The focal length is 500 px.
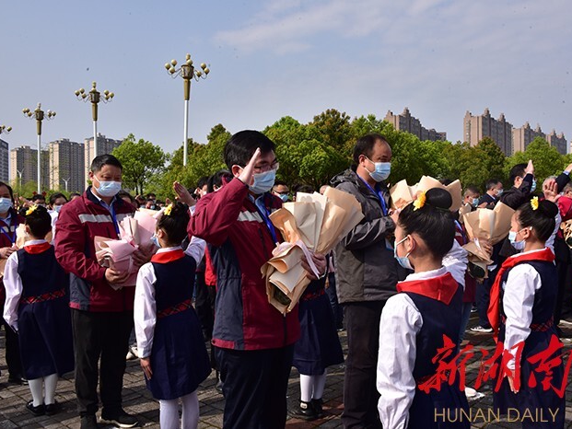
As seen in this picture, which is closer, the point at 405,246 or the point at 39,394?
the point at 405,246

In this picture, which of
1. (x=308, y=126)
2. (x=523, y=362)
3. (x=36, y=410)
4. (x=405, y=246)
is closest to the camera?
(x=405, y=246)

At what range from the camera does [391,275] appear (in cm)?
379

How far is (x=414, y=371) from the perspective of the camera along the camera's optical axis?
2.38 meters

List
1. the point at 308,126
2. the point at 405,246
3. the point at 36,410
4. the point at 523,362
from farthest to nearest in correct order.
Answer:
the point at 308,126 → the point at 36,410 → the point at 523,362 → the point at 405,246

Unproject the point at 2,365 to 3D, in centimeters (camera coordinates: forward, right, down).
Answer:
(662, -376, 200)

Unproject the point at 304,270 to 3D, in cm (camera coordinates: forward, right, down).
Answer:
(278, 10, 31)

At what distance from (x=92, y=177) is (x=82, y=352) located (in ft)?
5.04

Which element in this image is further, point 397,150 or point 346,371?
point 397,150

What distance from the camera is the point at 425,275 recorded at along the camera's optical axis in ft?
8.02

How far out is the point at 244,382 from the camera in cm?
289

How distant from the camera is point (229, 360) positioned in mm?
2920

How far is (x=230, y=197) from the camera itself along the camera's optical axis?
270 cm

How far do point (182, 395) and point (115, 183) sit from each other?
1954 mm

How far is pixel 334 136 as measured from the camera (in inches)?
1741

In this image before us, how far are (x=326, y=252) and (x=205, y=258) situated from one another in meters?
3.96

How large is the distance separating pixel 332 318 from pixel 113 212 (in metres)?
2.35

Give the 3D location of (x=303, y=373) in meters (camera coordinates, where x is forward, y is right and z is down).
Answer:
(4.61, 0.16, 1.47)

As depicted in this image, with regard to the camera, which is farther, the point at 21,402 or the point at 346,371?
the point at 21,402

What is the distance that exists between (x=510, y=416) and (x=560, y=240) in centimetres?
513

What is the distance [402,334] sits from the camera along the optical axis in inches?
89.8

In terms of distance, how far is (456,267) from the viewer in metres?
3.00

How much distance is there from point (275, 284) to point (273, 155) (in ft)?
2.83
